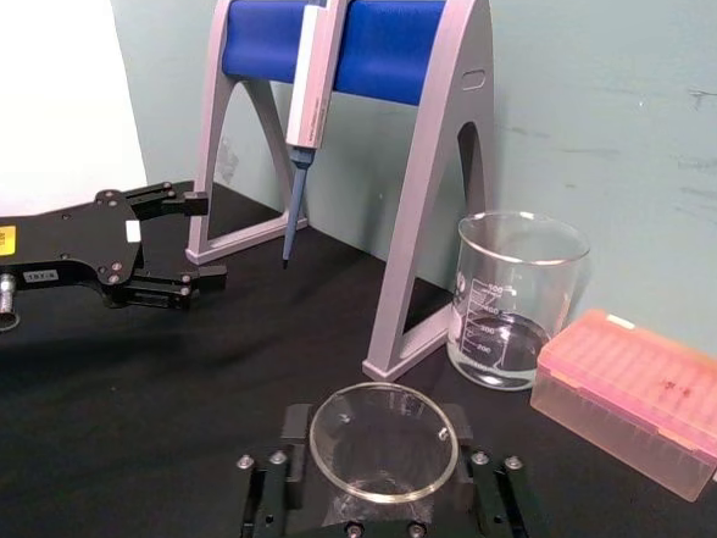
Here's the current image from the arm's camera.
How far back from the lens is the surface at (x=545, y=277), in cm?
Close to 32.5 centimeters.
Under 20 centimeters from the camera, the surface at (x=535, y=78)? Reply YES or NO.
NO
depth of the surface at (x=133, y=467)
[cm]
I'd say 30.3 centimeters.
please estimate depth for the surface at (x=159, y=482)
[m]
That's 0.295 meters.
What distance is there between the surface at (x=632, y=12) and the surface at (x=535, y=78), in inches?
~3.0 inches
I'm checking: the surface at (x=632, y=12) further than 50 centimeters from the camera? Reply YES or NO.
NO
